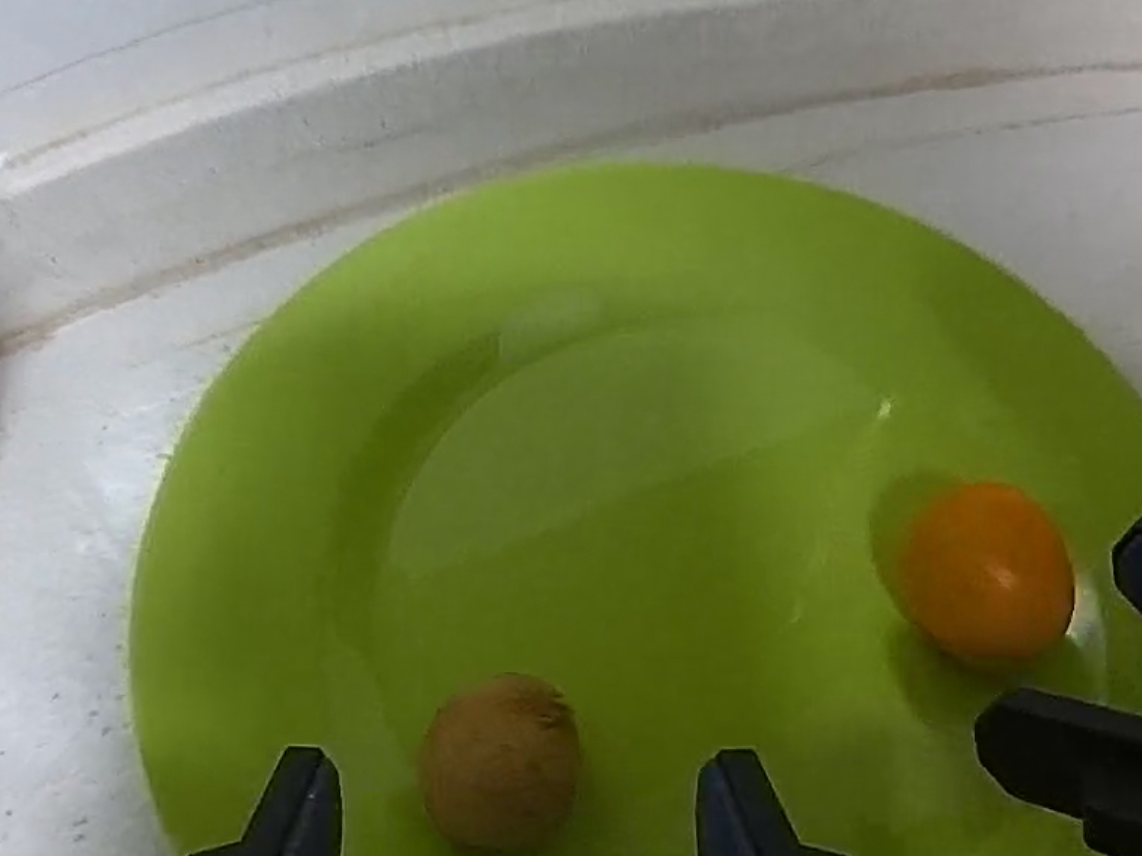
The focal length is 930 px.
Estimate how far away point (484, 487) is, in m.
0.185
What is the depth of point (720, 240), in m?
0.210
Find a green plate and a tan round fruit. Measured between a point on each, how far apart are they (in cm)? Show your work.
Green plate: pixel (616, 434), depth ≈ 19.3 cm
Tan round fruit: pixel (499, 754), depth ≈ 13.3 cm
Difference in the image plane ≈ 5.8 cm
Depth difference = 19.3 - 13.3 = 6.0 cm
Distance = √(difference in the image plane² + depth difference²) = √(5.8² + 6.0²) = 8.3 cm
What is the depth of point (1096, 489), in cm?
17.4
